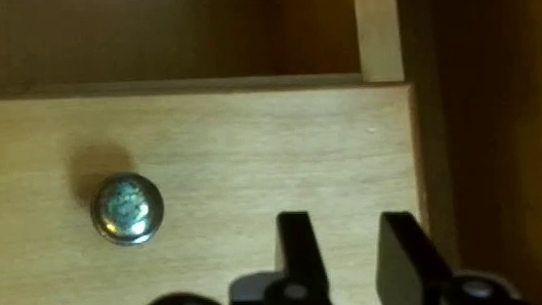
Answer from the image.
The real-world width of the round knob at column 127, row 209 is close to 2.2 centimeters.
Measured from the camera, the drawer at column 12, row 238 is 23.5 centimeters away.
